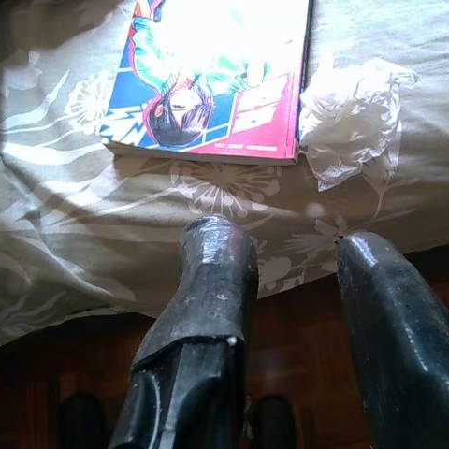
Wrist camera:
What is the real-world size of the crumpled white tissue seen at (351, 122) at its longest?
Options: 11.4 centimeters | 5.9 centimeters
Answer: 11.4 centimeters
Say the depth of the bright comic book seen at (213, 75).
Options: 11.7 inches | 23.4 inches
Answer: 11.7 inches
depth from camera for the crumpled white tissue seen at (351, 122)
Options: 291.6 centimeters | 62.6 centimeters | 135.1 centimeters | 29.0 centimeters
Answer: 29.0 centimeters
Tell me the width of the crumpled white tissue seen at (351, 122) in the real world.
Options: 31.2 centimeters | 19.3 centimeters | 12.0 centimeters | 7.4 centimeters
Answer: 7.4 centimeters
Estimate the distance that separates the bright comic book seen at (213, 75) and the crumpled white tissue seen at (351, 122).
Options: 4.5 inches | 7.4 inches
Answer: 4.5 inches
